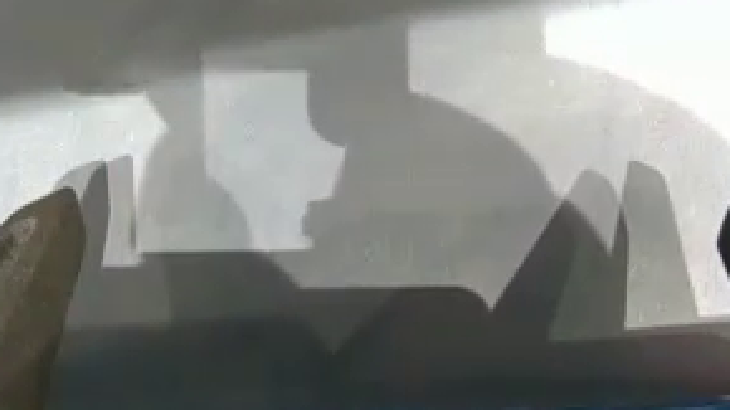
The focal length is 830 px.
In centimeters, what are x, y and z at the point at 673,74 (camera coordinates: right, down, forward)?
(5.2, -2.2, 14.1)

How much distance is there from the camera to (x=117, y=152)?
13.7 cm

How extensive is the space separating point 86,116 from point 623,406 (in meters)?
0.10

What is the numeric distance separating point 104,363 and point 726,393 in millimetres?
108

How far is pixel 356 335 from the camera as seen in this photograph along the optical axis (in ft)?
0.46

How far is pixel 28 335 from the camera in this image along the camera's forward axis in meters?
0.10

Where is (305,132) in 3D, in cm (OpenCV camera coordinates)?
(-1.0, -1.2, 13.9)

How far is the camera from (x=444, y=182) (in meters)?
0.14

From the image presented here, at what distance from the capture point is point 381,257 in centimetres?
14.0

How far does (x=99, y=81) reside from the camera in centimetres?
13.7

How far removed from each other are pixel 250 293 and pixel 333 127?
0.103 ft

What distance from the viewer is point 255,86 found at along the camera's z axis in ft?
0.46

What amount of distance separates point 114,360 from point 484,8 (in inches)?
3.40

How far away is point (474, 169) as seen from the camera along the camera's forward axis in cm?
13.9

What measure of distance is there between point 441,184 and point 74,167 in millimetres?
61

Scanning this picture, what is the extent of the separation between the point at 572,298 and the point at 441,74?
0.04 m

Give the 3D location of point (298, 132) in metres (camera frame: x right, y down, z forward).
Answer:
(-0.011, -0.012, 0.139)

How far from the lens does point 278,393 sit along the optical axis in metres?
0.14
